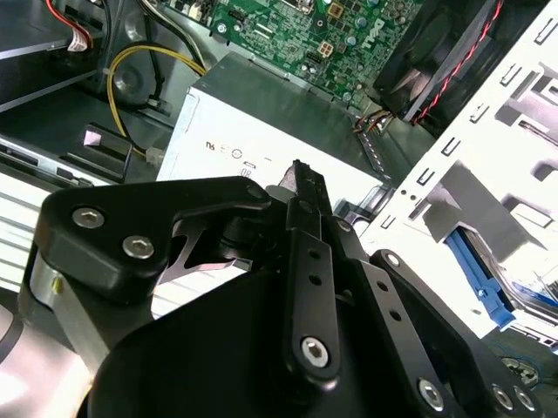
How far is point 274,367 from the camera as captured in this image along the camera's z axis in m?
0.063

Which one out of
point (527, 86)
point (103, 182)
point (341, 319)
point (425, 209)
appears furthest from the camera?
point (425, 209)

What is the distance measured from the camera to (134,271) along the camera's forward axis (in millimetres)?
70

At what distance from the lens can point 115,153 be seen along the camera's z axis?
0.224 m

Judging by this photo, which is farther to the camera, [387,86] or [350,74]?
[350,74]

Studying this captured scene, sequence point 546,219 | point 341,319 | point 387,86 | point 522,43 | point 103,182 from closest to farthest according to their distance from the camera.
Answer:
1. point 341,319
2. point 522,43
3. point 103,182
4. point 387,86
5. point 546,219

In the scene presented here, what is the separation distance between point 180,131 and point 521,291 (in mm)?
327

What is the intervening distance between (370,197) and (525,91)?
0.193m

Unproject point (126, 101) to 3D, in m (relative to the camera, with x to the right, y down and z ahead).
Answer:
(-0.153, -0.106, 0.347)

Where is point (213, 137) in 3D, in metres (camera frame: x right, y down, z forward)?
(-0.040, -0.042, 0.211)

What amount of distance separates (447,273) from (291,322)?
46.9 centimetres

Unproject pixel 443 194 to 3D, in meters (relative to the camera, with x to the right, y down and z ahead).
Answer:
(0.191, -0.013, 0.398)

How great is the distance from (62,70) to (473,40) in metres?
0.289

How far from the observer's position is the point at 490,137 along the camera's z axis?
1.179ft

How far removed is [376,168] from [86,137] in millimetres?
191

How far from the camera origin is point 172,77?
0.339m

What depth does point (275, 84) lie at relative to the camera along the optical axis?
0.301 metres

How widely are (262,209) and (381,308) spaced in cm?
5.0

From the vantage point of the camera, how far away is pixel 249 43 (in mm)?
312

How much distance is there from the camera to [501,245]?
28.0 centimetres

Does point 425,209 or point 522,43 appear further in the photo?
point 425,209

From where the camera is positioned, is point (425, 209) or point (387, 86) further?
point (425, 209)

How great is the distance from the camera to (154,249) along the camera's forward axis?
0.253 ft
